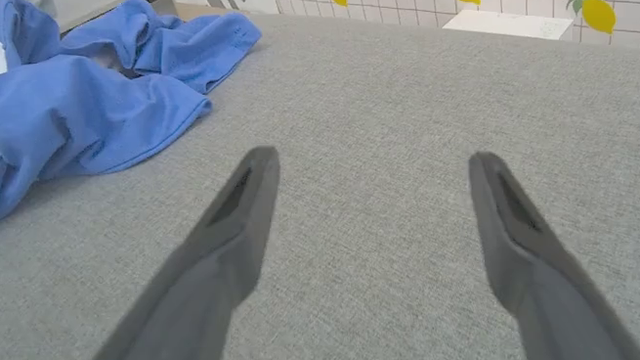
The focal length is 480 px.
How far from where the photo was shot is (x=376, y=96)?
0.331 metres

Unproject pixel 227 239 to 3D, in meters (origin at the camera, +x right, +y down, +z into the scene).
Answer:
(-0.015, 0.010, 0.084)

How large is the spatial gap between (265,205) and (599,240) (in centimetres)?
16.5

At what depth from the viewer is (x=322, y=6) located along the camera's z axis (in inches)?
46.95

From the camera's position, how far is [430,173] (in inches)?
10.10

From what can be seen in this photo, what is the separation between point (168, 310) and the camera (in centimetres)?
7.2

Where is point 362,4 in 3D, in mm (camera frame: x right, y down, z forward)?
(101, -414, 1098)

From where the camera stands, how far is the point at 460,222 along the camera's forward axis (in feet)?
0.740

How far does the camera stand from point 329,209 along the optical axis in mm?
255

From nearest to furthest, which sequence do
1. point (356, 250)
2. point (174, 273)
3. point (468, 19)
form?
point (174, 273)
point (356, 250)
point (468, 19)

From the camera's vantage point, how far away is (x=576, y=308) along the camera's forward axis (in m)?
0.072

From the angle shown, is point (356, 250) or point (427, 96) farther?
point (427, 96)

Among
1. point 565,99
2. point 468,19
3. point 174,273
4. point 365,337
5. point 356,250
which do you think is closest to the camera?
point 174,273

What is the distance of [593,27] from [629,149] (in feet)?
2.215

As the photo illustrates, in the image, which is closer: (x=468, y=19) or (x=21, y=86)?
(x=21, y=86)

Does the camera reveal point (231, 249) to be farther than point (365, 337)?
No

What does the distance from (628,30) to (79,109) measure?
815 mm

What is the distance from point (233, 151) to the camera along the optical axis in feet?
1.058

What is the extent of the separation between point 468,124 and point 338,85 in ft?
0.367

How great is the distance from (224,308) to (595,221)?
0.184m

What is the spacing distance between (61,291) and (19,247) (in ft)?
0.219

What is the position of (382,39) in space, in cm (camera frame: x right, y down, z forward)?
(5.6, -12.4, 41.6)

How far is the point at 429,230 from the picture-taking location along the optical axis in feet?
0.745
